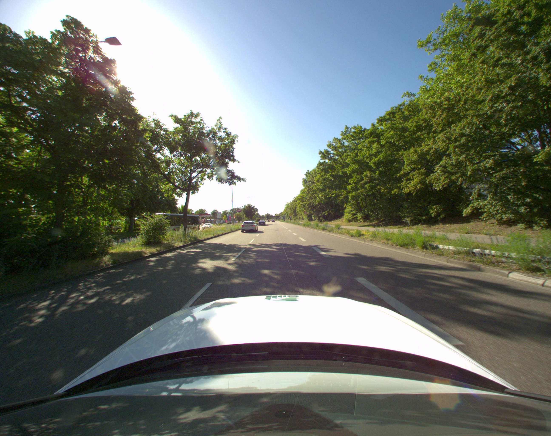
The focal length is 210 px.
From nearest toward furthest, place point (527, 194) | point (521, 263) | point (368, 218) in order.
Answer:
point (521, 263) → point (527, 194) → point (368, 218)

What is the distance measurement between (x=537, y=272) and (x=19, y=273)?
1264 centimetres

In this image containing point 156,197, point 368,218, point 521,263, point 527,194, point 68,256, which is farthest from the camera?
point 156,197

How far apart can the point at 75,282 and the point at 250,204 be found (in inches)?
2458

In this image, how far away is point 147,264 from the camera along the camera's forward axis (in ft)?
24.5

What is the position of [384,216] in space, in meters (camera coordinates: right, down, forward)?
(10.21, -0.02, 20.08)

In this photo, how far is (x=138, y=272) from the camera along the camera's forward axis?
6.20 meters

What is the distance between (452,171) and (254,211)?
63.6m

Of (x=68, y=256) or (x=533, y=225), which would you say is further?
(x=533, y=225)

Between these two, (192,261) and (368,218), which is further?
(368,218)

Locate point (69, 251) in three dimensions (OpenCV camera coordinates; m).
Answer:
(-6.80, 1.11, 6.70)

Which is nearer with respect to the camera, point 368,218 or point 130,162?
point 130,162

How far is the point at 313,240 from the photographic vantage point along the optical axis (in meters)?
14.7

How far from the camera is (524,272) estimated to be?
474cm

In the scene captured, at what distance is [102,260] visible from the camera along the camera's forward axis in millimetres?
7188

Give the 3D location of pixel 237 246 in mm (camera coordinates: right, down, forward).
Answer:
(-2500, 1725, 12284)

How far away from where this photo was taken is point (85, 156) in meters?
6.32

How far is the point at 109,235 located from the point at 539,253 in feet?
45.5

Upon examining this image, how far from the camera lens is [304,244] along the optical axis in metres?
12.3

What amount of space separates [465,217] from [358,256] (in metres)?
10.2

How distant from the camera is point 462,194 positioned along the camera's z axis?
1461cm

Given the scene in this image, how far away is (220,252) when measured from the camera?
9.97 m

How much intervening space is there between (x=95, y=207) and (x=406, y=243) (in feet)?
47.2
